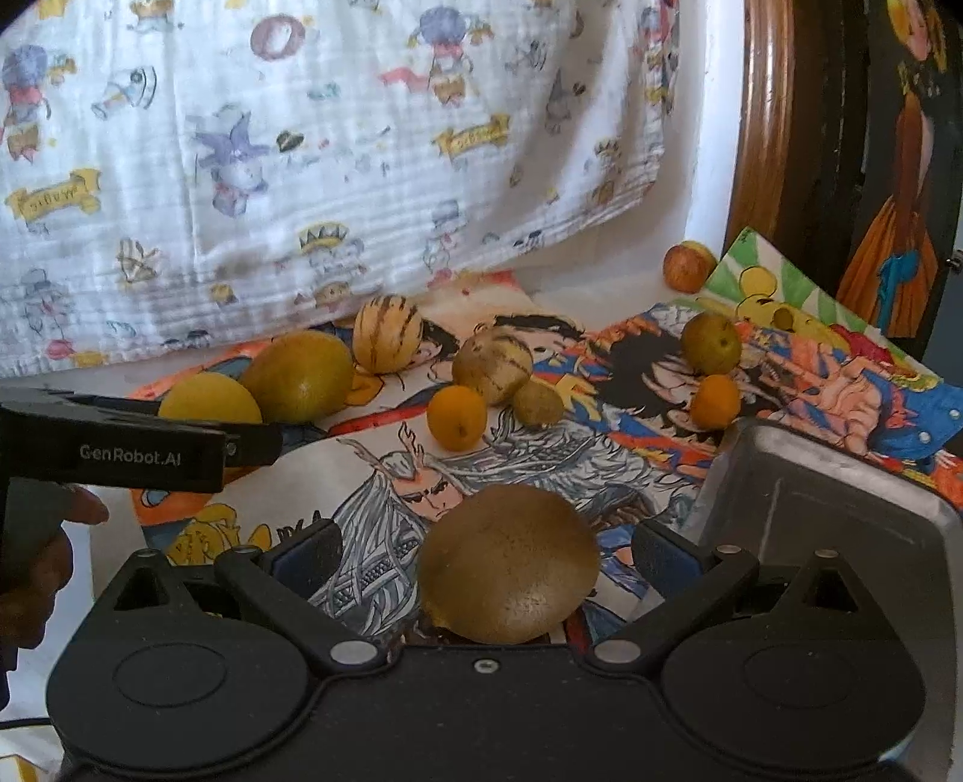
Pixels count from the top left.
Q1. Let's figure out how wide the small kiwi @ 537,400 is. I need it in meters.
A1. roughly 0.028 meters

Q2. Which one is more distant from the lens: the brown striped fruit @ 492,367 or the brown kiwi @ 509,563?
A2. The brown striped fruit, I'd say.

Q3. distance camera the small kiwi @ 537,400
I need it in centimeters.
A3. Looks like 25.3 centimeters.

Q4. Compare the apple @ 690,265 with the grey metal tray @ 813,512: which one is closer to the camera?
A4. The closer one is the grey metal tray.

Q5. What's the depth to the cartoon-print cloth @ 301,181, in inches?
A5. I'd say 9.8 inches.

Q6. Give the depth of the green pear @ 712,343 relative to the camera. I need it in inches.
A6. 12.2 inches or so.

